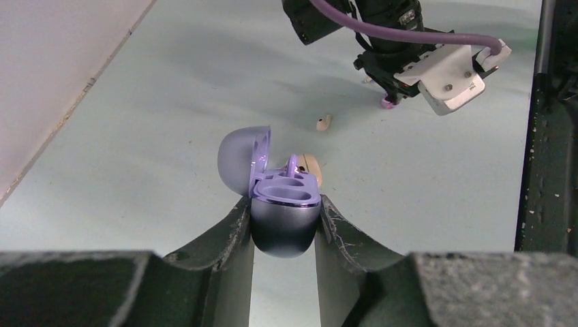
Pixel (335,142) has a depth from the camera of 423 millimetres.
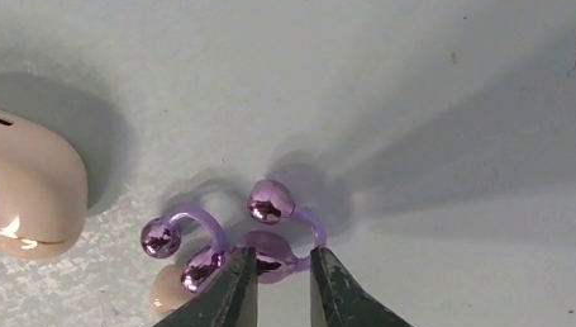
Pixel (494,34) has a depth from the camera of 125 millimetres.
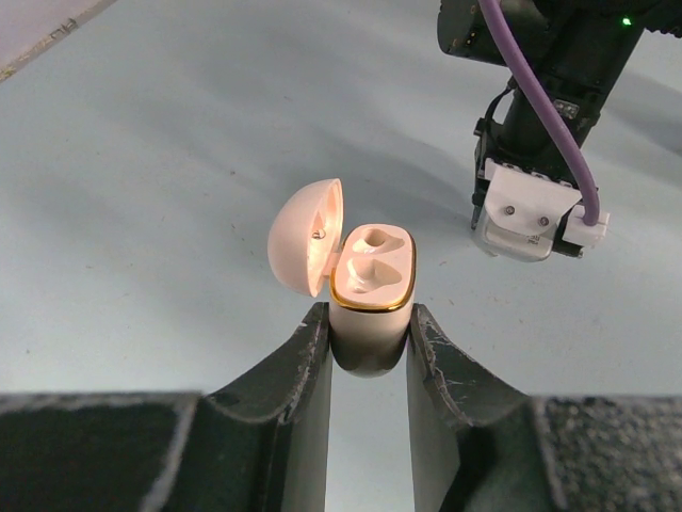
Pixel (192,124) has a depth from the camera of 464 millimetres.
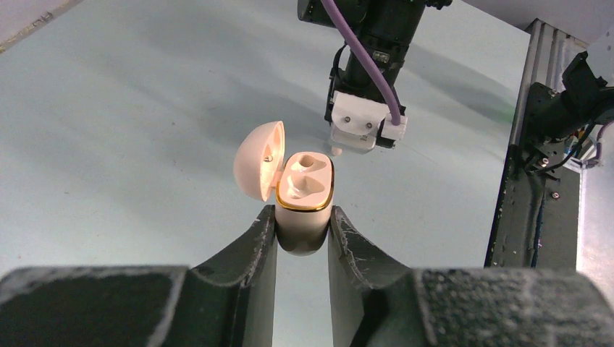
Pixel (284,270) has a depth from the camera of 361 millimetres.
